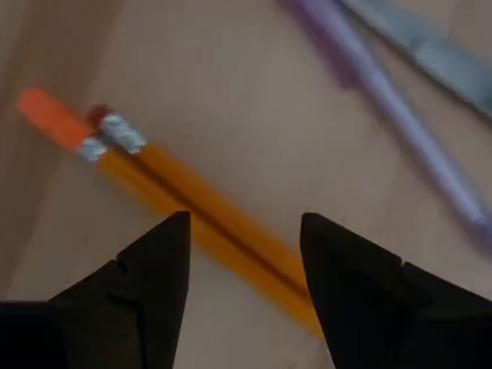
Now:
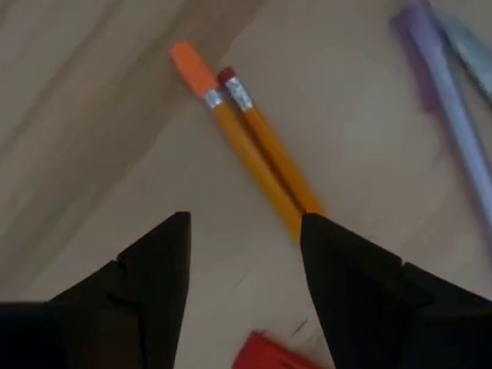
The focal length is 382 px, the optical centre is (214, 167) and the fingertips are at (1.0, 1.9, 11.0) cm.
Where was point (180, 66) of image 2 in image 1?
[36, 121]
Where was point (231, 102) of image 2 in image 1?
[116, 146]
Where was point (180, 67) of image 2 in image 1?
[37, 123]
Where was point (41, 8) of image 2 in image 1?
out of view
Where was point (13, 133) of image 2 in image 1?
out of view
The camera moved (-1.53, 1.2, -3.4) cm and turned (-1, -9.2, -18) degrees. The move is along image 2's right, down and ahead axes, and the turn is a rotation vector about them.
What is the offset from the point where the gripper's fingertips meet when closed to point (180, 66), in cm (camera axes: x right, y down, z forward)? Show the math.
In image 1: (36, 121)
Lens distortion: small
Without the rotation = (36, 121) rotated by (1, 9.2, 18) degrees = (127, 76)
Parallax in x = 127 − 180 = -53 px
Pixels from centre = 127 − 214 = -87 px
Depth = (focal length × move right − pixels from centre × move ahead) ÷ parallax = (382 × (-1.53) − (-87) × (-3.4)) ÷ (-53) = (-584.46 − 295.8) ÷ (-53) = -880.26 ÷ (-53) = 16.6 cm
Right of the camera = (x − centre x) × depth ÷ focal length = (180 − 214) × 16.6 ÷ 382 = -1.5 cm
Down from the camera = (y − centre y) × depth ÷ focal length = (66 − 167) × 16.6 ÷ 382 = -4.4 cm
From the fingertips = (right, down, depth) − fingertips = (-1.5, -4.4, 16.6) − (1.0, 1.9, 11.0) = (-2.5, -6.3, 5.6) cm
Between the fingers? no
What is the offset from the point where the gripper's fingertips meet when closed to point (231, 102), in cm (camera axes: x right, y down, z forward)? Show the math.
In image 1: (116, 146)
Lens distortion: small
Without the rotation = (116, 146) rotated by (1, 9.2, 18) degrees = (190, 121)
Parallax in x = 190 − 231 = -41 px
Pixels from centre = 190 − 214 = -24 px
Depth = (focal length × move right − pixels from centre × move ahead) ÷ parallax = (382 × (-1.53) − (-24) × (-3.4)) ÷ (-41) = (-584.46 − 81.6) ÷ (-41) = -666.06 ÷ (-41) = 16.2 cm
Right of the camera = (x − centre x) × depth ÷ focal length = (231 − 214) × 16.2 ÷ 382 = 0.7 cm
Down from the camera = (y − centre y) × depth ÷ focal length = (102 − 167) × 16.2 ÷ 382 = -2.8 cm
From the fingertips = (right, down, depth) − fingertips = (0.7, -2.8, 16.2) − (1.0, 1.9, 11.0) = (-0.3, -4.7, 5.2) cm
Between the fingers? no
